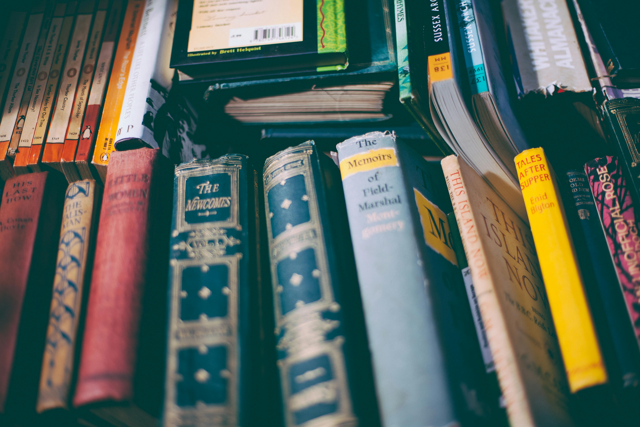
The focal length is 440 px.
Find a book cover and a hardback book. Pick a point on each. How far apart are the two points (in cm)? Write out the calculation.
Book cover: pixel (129, 291), depth: about 30.0 cm
Hardback book: pixel (560, 272), depth: about 29.6 cm
Difference in the image plane: about 29.5 cm
Depth difference = 30.0 - 29.6 = 0.4 cm
Total distance = sqrt(difference in the image plane^2 + depth difference^2) = sqrt(29.5^2 + 0.4^2) = 29.5 cm
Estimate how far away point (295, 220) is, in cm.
32.2
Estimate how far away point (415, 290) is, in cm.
28.6
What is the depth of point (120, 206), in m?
0.332
